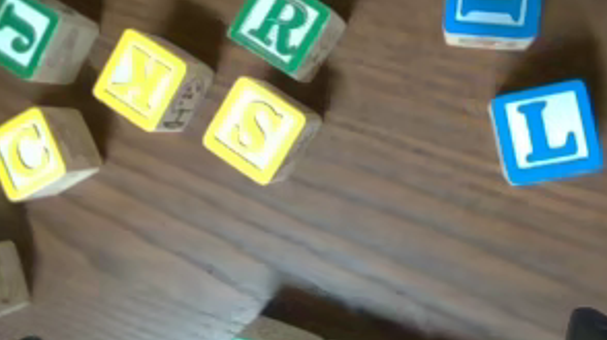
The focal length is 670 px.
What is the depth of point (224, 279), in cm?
28.0
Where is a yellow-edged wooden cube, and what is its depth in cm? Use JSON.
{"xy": [42, 149], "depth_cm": 26.8}
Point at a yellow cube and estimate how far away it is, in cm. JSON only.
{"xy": [263, 126], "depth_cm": 24.4}
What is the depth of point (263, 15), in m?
0.244
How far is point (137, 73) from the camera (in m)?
0.257
